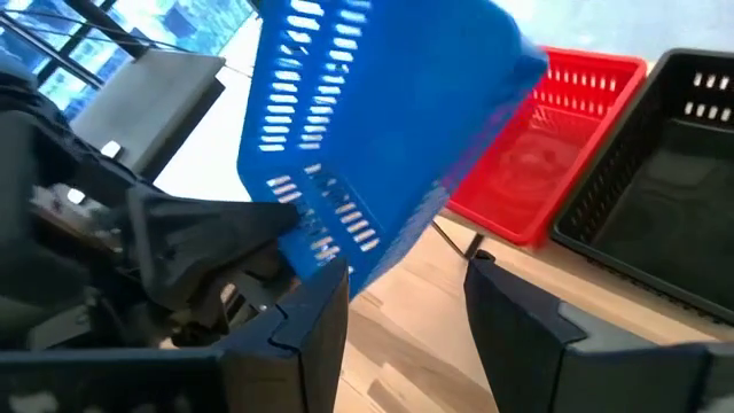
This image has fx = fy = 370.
Camera view: the black basket at pixel <646, 218> left or right of the gripper? Tell me briefly.
Answer:
Should be right.
Quick check: fingertips to the red basket at pixel <508, 196>, along the approach axis, how far? I need it in centimeters. Tell me briefly.
Answer:
20.8 cm more.
Along the gripper's pointing direction, would the black basket at pixel <646, 218> lie beyond a 7.1 cm advance?
Answer:
Yes
What left-right shift would put the TCP in line with the red basket at pixel <508, 196>? I need it in centimeters. Answer in a sentence.
Answer:
It comes to 10.7 cm to the right.
